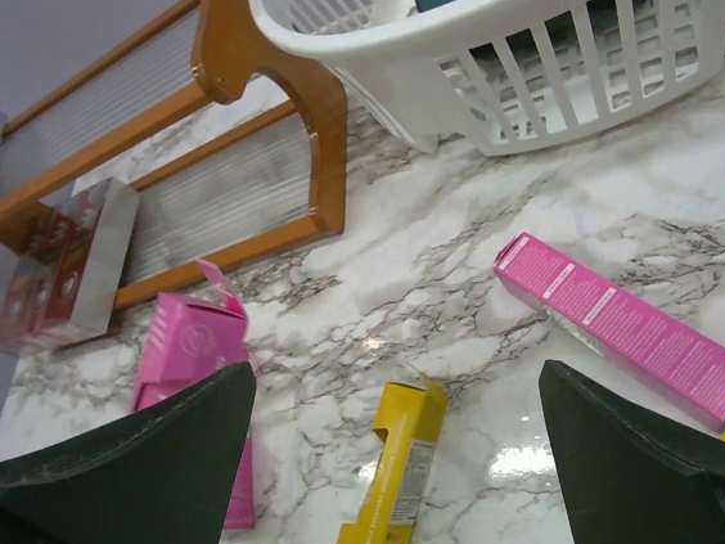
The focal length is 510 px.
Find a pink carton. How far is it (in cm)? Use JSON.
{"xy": [703, 377], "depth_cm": 25.4}
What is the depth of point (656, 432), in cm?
9.0
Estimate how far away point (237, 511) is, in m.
0.39
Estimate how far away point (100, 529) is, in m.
0.08
